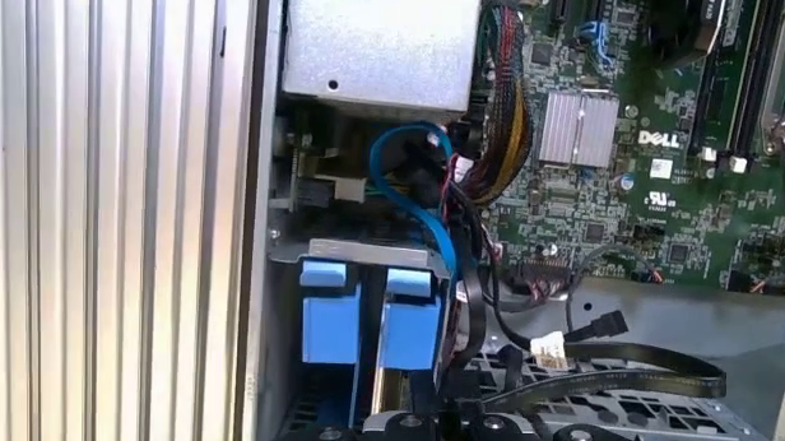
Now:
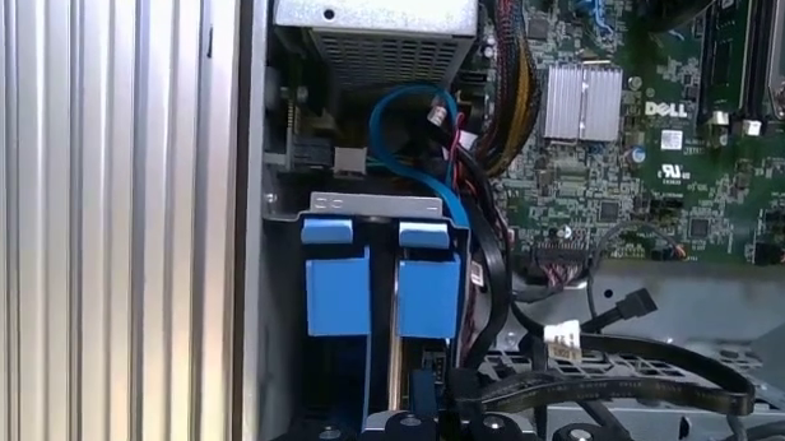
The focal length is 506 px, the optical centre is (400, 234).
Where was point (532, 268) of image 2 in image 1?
[517, 280]
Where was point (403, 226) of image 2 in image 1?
[391, 273]
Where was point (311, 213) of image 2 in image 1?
[310, 256]
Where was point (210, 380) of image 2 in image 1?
[214, 361]
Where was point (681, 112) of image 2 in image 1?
[673, 142]
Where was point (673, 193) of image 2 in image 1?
[657, 219]
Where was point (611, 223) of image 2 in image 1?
[595, 244]
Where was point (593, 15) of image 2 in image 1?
[595, 46]
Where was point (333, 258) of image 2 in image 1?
[327, 297]
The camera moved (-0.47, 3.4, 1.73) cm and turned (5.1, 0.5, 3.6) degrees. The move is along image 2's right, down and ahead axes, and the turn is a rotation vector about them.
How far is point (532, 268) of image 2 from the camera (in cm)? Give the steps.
In image 1: (517, 280)
Lens distortion: small
Without the rotation = (517, 280) rotated by (-5.1, -0.5, -3.6) degrees = (518, 318)
Parallax in y = 318 - 268 = 50 px
Pixels from centre = 318 - 234 = 84 px
Depth = (focal length · move down - pixels from centre · move ahead) / parallax = (506 · 3.4 - 84 · 1.73) / 50 = (1720.4 - 145.32) / 50 = 1575.08 / 50 = 31.5 cm
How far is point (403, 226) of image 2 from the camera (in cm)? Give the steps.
In image 1: (391, 273)
Lens distortion: small
Without the rotation = (391, 273) rotated by (-5.1, -0.5, -3.6) degrees = (390, 319)
Parallax in y = 319 - 226 = 93 px
Pixels from centre = 319 - 234 = 85 px
Depth = (focal length · move down - pixels from centre · move ahead) / parallax = (506 · 3.4 - 85 · 1.73) / 93 = (1720.4 - 147.05) / 93 = 1573.35 / 93 = 16.9 cm
